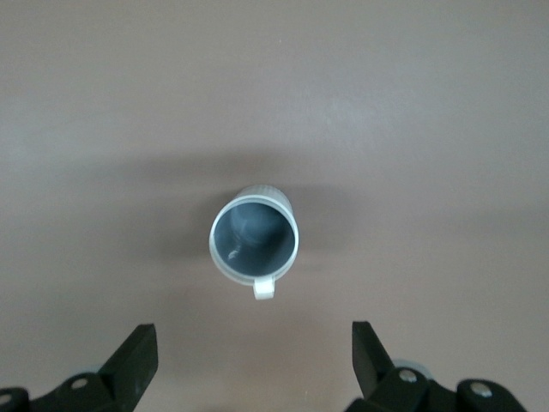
Where in the image can you see the cup?
(254, 239)
